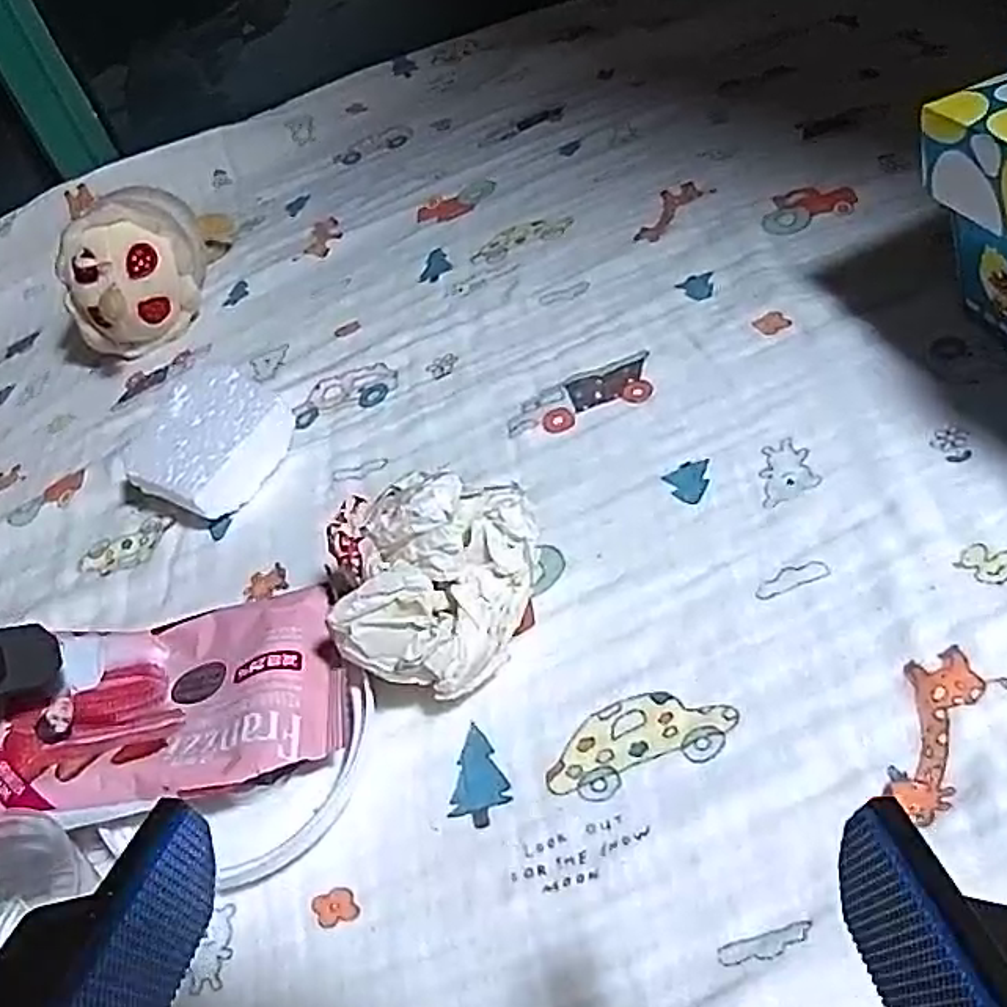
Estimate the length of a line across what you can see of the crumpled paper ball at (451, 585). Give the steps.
Actual span ≈ 4.8 cm
Opposite edges: (360, 557), (528, 609)
Apparent span = sqrt((528 - 360)^2 + (609 - 557)^2) = 176 px
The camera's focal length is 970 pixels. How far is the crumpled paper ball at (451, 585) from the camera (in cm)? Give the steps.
Distance = focal length * actual span / apparent span = 970 * 4.8 / 176 = 26.5 cm
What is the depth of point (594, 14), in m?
0.609
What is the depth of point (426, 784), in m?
0.258
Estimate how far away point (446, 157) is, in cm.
54.2
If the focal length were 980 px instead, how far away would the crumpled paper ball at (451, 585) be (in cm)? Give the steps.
Distance = focal length * actual span / apparent span = 980 * 4.8 / 176 = 26.7 cm
